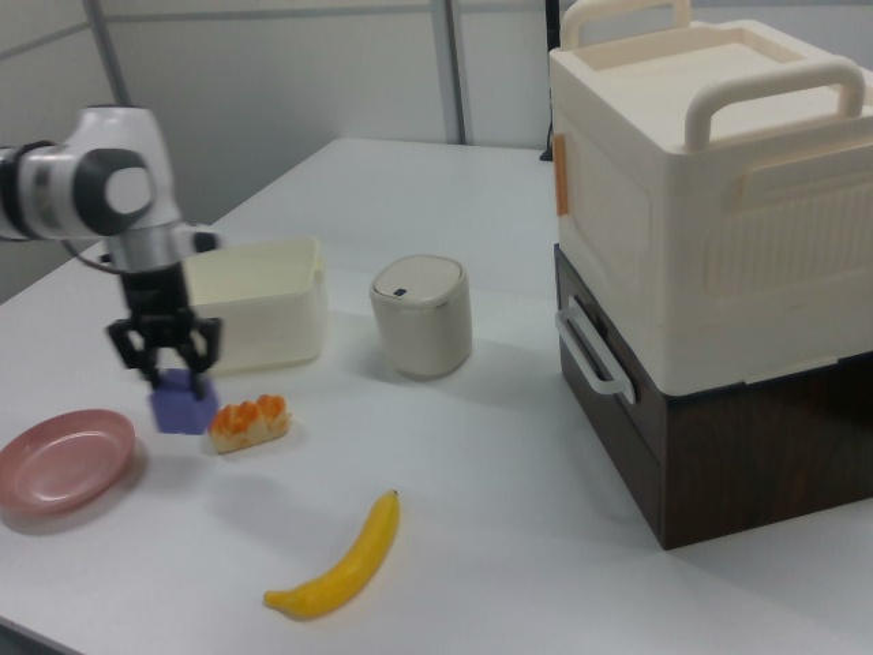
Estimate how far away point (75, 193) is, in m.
0.82
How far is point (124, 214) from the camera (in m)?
0.86
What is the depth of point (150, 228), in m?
0.93
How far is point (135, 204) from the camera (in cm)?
87.1
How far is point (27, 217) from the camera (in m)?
0.84
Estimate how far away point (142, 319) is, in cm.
100.1
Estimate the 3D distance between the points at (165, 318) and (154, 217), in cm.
12.9
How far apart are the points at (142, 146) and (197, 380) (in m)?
0.29
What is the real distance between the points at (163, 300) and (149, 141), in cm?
18.2
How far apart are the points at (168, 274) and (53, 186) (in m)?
0.18
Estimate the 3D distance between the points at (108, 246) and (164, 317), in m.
0.11
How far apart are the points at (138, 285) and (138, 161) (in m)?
0.15
